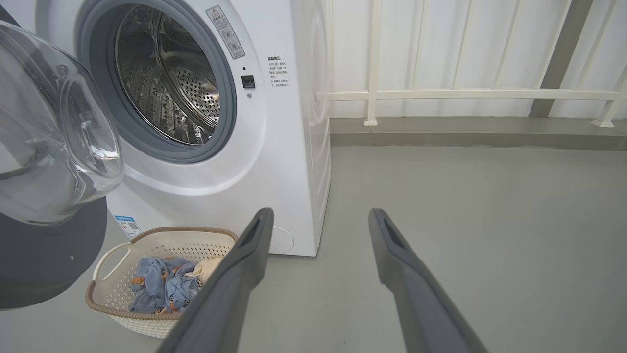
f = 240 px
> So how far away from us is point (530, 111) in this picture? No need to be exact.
Roughly 117 cm from the viewpoint.
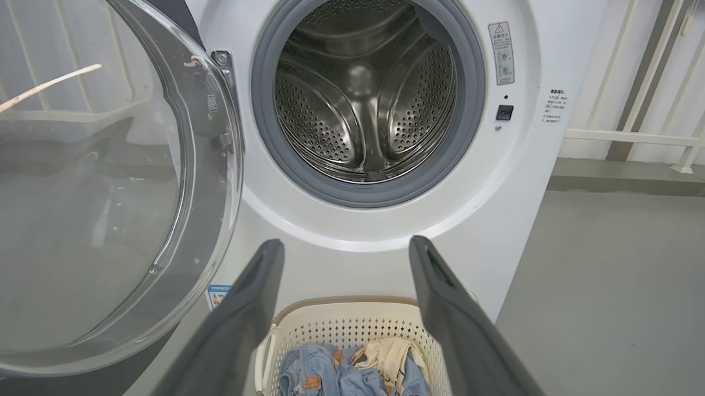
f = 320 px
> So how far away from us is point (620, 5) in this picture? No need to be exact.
Roughly 105 cm from the viewpoint.
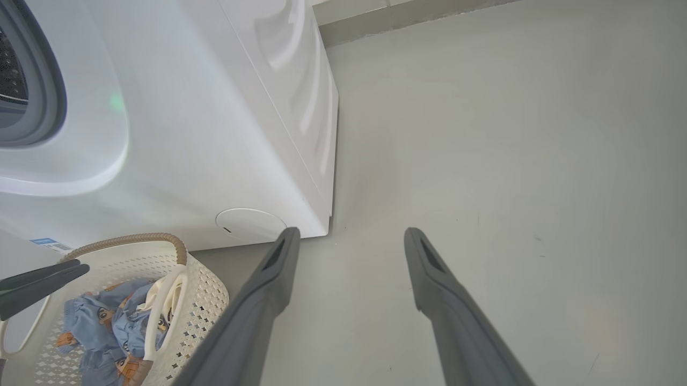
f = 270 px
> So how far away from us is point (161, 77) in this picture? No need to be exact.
Roughly 21 cm from the viewpoint.
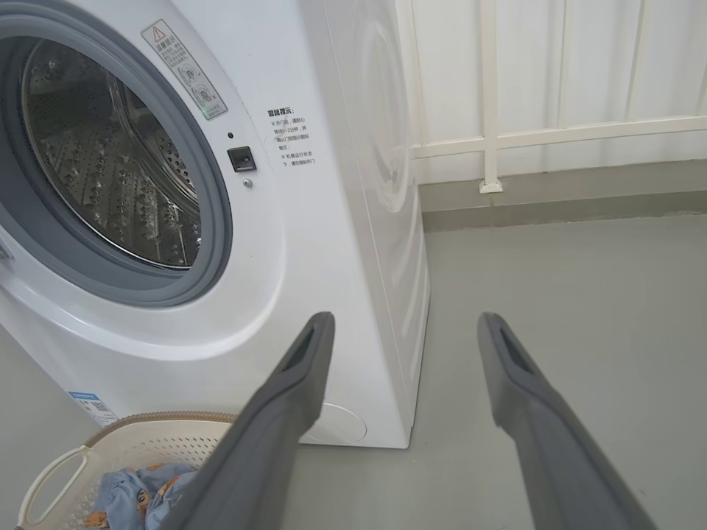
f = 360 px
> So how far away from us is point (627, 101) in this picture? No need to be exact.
Roughly 89 cm from the viewpoint.
